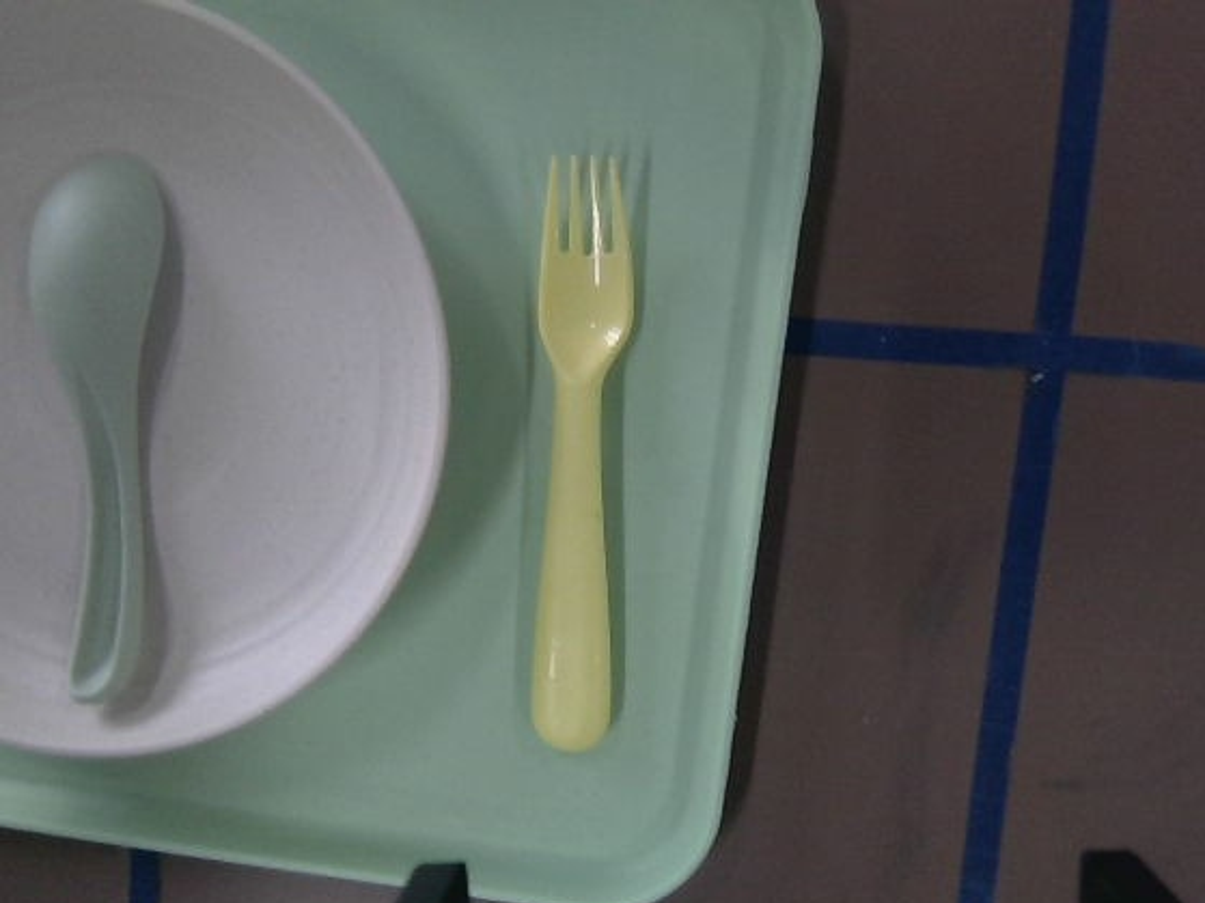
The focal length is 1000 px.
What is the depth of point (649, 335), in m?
0.270
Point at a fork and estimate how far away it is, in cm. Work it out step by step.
Position in the image: (587, 253)
Endpoints: (579, 751), (587, 167)
Apparent size = √((587 − 579)² + (751 − 167)²) = 584 px
Real size ≈ 15.9 cm
Depth = focal length × real size ÷ apparent size = 1000 × 15.9 ÷ 584 = 27.2 cm
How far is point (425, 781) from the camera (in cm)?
28.7
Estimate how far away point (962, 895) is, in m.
0.281
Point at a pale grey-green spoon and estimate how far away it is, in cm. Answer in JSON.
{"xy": [102, 220], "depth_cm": 26.0}
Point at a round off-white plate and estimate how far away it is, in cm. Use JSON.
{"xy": [294, 360], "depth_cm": 27.2}
